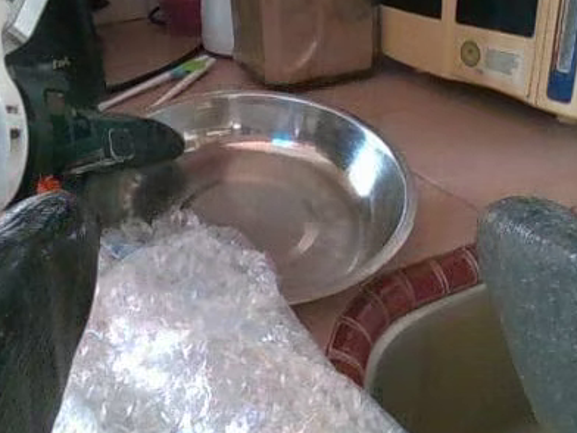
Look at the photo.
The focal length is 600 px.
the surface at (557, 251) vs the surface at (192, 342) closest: the surface at (557, 251)
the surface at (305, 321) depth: 258 mm
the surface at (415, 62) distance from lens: 493 mm
